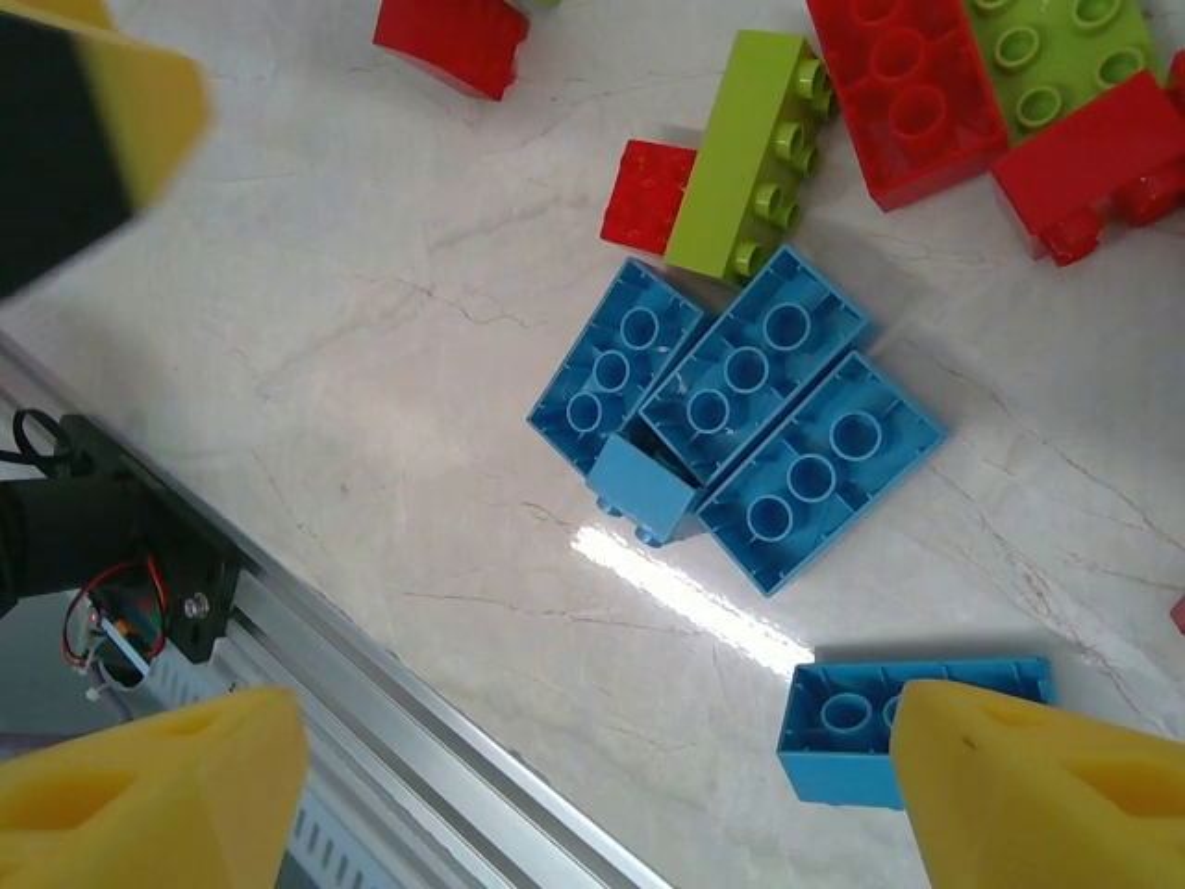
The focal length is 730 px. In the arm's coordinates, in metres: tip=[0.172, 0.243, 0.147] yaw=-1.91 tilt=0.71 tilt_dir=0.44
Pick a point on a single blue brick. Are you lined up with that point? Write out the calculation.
Single blue brick: at (843, 732)
Going straight down, the gripper lands at: (843, 574)
Error right in the picture ≈ 0.004 m
Error up in the picture ≈ -0.037 m
Picture right, in the arm's axes = (cos(yaw), sin(yaw)) = (cos(-1.91), sin(-1.91)) = (-0.333, -0.943)
Picture up, in the arm's axes = (-sin(yaw), cos(yaw)) = (0.943, -0.333)
Move = error right · picture right + error up · picture up = 0.004 · (-0.333, -0.943) + (-0.037) · (0.943, -0.333) = (-0.036, 0.009) m
New position = tip + move = (0.172, 0.243) + (-0.036, 0.009) = (0.136, 0.252) m
Length of the move = √((-0.036)² + 0.009²) = 0.037 m
Lined up (within 0.02 m)? 0.037 ≥ 0.02, so no
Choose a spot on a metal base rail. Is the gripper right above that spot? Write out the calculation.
Metal base rail: at (371, 686)
Going straight down, the gripper lands at: (843, 574)
Error right in the picture ≈ -0.204 m
Error up in the picture ≈ -0.064 m
Picture right, in the arm's axes = (cos(yaw), sin(yaw)) = (cos(-1.91), sin(-1.91)) = (-0.333, -0.943)
Picture up, in the arm's axes = (-sin(yaw), cos(yaw)) = (0.943, -0.333)
Move = error right · picture right + error up · picture up = -0.204 · (-0.333, -0.943) + (-0.064) · (0.943, -0.333) = (0.008, 0.214) m
New position = tip + move = (0.172, 0.243) + (0.008, 0.214) = (0.180, 0.457) m
Length of the move = √(0.008² + 0.214²) = 0.214 m
Lined up (within 0.02 m)? 0.214 ≥ 0.02, so no
